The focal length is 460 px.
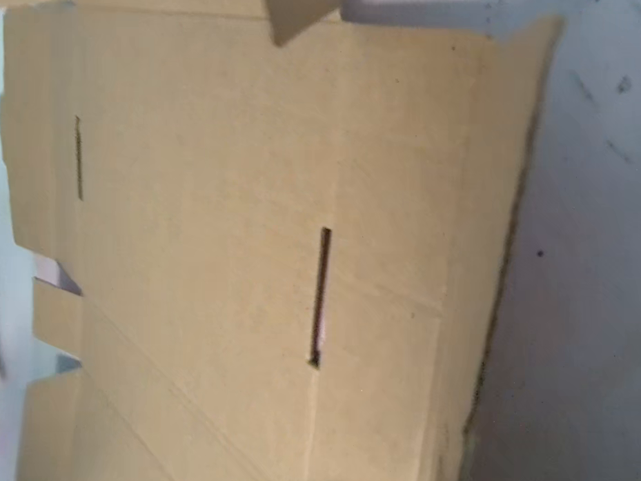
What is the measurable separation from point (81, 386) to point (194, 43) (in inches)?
8.45

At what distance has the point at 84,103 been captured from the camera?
0.874 ft

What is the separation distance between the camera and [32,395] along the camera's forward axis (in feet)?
1.181

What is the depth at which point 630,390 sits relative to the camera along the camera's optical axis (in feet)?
0.254

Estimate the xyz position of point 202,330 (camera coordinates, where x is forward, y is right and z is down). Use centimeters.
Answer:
(19.3, -4.1, 3.2)

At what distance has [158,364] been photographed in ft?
0.740

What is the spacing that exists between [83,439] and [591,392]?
304 mm

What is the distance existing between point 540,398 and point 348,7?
10.5 cm

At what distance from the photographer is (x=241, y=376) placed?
17.5 centimetres

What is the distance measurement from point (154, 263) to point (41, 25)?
0.170 m

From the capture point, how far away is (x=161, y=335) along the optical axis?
22.1 cm

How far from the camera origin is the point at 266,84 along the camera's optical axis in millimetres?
148

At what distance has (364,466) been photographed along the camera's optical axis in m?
0.131

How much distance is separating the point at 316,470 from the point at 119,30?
0.607 ft

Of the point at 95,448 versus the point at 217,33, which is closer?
the point at 217,33

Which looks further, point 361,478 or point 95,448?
point 95,448

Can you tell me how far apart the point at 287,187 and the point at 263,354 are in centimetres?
5.4

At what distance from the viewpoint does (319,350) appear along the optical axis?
0.144 meters

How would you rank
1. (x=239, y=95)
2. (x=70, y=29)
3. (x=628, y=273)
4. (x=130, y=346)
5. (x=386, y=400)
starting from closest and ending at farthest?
(x=628, y=273)
(x=386, y=400)
(x=239, y=95)
(x=130, y=346)
(x=70, y=29)

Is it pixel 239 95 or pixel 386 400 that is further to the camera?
pixel 239 95

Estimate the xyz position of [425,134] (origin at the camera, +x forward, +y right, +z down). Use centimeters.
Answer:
(10.5, 2.5, -2.3)

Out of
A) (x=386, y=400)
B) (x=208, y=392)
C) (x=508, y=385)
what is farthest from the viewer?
(x=208, y=392)

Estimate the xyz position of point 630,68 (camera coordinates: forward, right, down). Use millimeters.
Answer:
(75, 57, -30)
